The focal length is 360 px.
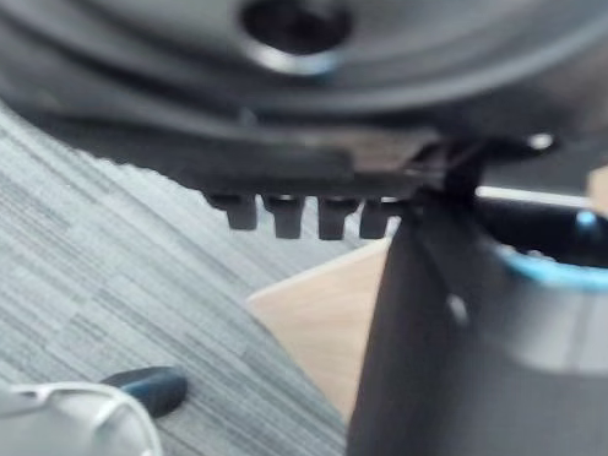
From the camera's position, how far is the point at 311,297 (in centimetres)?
32.3

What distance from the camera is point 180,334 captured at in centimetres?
56.3

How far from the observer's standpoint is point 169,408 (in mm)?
509

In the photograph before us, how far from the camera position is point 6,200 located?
0.527 m

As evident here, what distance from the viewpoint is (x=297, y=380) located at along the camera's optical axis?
1.991ft

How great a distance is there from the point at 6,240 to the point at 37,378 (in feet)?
0.629

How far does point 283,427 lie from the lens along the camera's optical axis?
0.580m

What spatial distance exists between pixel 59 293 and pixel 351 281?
0.468 meters

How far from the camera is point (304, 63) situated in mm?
49

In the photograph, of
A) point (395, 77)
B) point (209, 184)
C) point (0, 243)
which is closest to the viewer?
point (395, 77)

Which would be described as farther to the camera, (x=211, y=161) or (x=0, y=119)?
(x=0, y=119)

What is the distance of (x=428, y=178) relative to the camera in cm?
6.3

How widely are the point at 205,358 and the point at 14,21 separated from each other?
1.907 ft

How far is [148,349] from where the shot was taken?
1.780ft

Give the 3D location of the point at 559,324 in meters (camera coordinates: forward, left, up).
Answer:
(0.043, -0.032, -0.012)

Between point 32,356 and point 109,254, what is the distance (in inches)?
6.40

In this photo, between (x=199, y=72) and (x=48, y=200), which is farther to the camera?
(x=48, y=200)

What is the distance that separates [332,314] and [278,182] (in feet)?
0.853

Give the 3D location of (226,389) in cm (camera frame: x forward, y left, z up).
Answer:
(56.5, 12.3, -25.6)

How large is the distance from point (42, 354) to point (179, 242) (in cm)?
23.3

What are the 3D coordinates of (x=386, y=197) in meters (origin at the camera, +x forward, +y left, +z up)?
(0.076, -0.017, 0.006)

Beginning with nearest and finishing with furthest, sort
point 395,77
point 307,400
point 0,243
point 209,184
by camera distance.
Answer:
point 395,77, point 209,184, point 0,243, point 307,400

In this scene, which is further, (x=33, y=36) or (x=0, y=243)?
(x=0, y=243)
